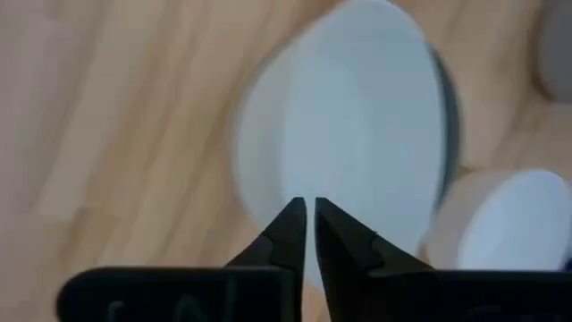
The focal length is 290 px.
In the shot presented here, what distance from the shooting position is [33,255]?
0.197 m

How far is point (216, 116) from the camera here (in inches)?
8.66

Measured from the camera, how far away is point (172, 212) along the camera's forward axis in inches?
8.75

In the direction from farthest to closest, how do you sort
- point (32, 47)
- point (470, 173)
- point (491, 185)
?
point (470, 173)
point (491, 185)
point (32, 47)

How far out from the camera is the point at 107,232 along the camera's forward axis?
8.26 inches

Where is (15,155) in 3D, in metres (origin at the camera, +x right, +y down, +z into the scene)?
(-0.175, -0.006, 0.183)

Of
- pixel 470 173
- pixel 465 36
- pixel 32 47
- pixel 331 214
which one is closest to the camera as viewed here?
pixel 331 214

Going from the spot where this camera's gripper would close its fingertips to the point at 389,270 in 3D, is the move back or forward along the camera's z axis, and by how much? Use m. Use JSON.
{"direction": "back", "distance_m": 0.053}

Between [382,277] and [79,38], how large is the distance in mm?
224

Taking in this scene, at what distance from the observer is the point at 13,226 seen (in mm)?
190

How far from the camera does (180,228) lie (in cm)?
22.7

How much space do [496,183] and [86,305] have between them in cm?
30.8

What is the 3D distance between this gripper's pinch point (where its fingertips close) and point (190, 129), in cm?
14.2

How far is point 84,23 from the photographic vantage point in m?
0.183

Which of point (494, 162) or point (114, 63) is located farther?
point (494, 162)

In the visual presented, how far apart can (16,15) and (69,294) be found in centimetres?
21.9

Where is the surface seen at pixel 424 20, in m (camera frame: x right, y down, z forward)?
(0.127, -0.133, 0.265)

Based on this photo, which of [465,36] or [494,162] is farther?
[494,162]

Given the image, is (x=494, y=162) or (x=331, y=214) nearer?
(x=331, y=214)

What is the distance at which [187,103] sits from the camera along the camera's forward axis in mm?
211

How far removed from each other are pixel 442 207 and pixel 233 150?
216mm

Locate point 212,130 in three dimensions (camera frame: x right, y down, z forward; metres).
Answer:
(-0.058, -0.026, 0.221)

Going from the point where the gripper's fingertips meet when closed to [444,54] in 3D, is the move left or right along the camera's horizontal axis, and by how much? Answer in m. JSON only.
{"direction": "right", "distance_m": 0.143}

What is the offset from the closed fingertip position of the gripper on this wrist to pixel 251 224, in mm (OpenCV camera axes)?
(-41, 33, 136)

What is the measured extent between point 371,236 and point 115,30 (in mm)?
207

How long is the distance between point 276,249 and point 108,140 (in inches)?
7.23

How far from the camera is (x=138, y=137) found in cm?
20.5
